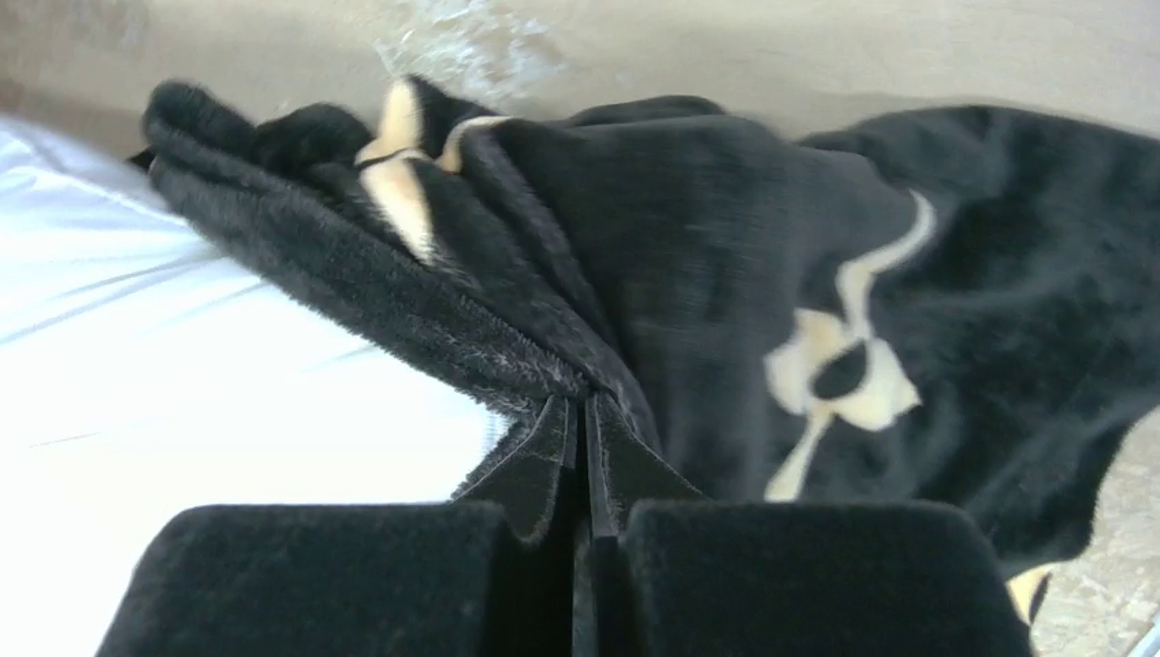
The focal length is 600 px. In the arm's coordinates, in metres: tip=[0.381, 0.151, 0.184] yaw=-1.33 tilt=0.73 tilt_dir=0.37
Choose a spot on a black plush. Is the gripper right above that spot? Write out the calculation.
Black plush: pixel (766, 260)
Going straight down, the gripper lands at: (592, 381)
Offset right in the picture ~ 0.057 m
Offset up in the picture ~ 0.031 m
Picture right, in the arm's axes = (cos(yaw), sin(yaw)) = (cos(-1.33), sin(-1.33)) = (0.238, -0.971)
Picture up, in the arm's axes = (-sin(yaw), cos(yaw)) = (0.971, 0.238)
Move = offset right * picture right + offset up * picture up = 0.057 * (0.238, -0.971) + 0.031 * (0.971, 0.238) = (0.044, -0.048) m
New position = tip + move = (0.381, 0.151) + (0.044, -0.048) = (0.425, 0.103) m
Distance to move = sqrt(0.044**2 + (-0.048)**2) = 0.065 m
Lined up (within 0.02 m)? 0.065 >= 0.02, so no
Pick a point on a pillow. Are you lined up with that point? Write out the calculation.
Pillow: pixel (164, 356)
Going straight down, the gripper lands at: (592, 381)
Offset right in the picture ~ -0.191 m
Offset up in the picture ~ -0.011 m, after correcting for the viewing angle (in raw pixels, the point is above the landing spot)
Picture right, in the arm's axes = (cos(yaw), sin(yaw)) = (cos(-1.33), sin(-1.33)) = (0.238, -0.971)
Picture up, in the arm's axes = (-sin(yaw), cos(yaw)) = (0.971, 0.238)
Move = offset right * picture right + offset up * picture up = -0.191 * (0.238, -0.971) + (-0.011) * (0.971, 0.238) = (-0.056, 0.183) m
New position = tip + move = (0.381, 0.151) + (-0.056, 0.183) = (0.325, 0.334) m
Distance to move = sqrt((-0.056)**2 + 0.183**2) = 0.191 m
Lined up (within 0.02 m)? 0.191 >= 0.02, so no
